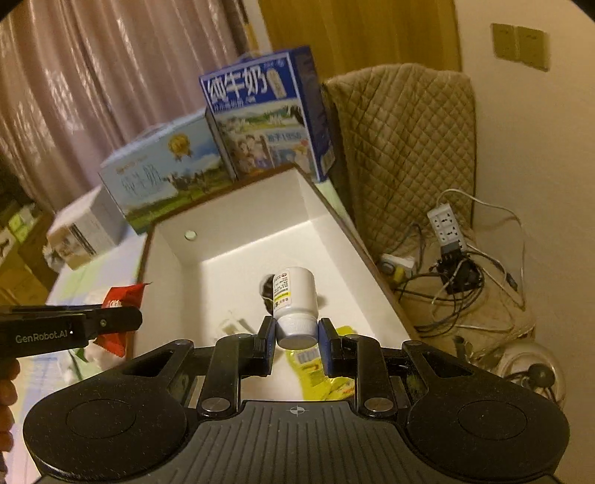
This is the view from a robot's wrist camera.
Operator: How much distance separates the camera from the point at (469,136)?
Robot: Approximately 60.7 cm.
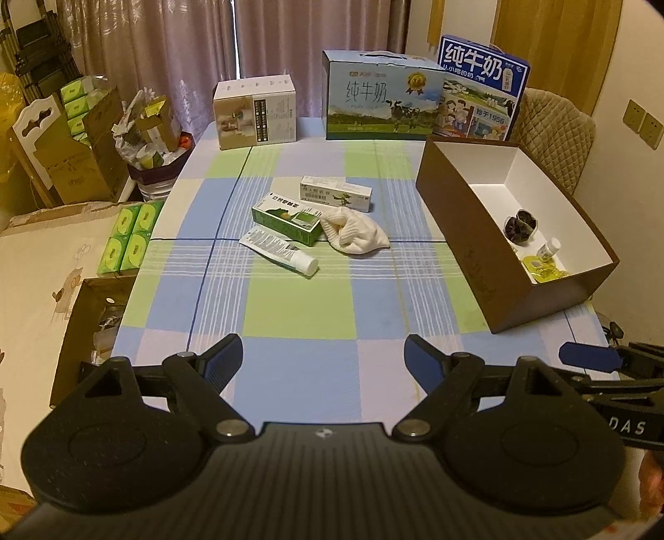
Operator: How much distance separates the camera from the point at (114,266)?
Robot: Approximately 66.2 cm.
